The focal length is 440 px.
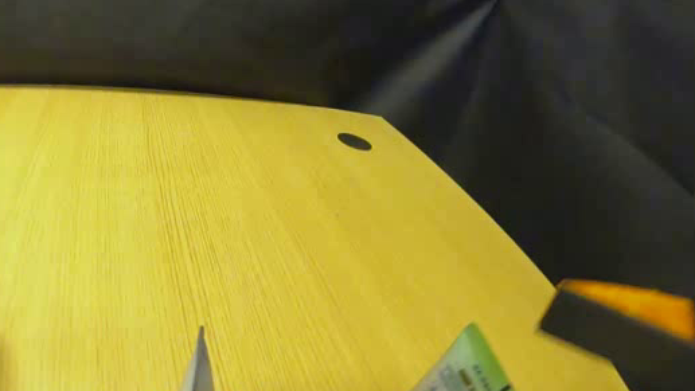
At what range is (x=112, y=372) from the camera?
0.20 m

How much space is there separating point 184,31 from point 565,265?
780mm

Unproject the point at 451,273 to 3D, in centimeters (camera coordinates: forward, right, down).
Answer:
(44.4, 11.4, 8.9)

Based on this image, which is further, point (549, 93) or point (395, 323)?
point (549, 93)

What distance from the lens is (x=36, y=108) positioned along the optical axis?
16.90 inches

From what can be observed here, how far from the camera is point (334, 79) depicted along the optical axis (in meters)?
0.72

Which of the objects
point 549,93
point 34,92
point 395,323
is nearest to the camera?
point 395,323

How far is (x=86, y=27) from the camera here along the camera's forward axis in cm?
46.9

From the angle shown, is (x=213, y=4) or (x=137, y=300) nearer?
(x=137, y=300)

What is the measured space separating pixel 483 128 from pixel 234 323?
765 millimetres

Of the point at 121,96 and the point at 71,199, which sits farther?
the point at 121,96

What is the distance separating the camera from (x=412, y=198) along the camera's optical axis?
56.2 centimetres

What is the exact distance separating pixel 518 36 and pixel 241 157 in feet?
2.14

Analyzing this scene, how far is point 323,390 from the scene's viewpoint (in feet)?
0.85

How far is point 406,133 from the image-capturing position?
0.88 m

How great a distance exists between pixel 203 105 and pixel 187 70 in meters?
0.07

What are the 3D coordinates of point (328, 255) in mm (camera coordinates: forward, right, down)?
(389, -16, 62)

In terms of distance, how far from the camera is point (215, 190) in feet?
1.34

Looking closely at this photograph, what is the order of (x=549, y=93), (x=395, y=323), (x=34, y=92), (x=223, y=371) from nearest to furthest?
(x=223, y=371)
(x=395, y=323)
(x=34, y=92)
(x=549, y=93)

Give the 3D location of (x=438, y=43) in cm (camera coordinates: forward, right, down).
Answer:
(77.0, 19.4, -32.2)

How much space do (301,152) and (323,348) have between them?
0.33m

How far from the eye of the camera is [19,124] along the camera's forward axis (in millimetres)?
385

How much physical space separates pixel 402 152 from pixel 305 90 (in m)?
0.20
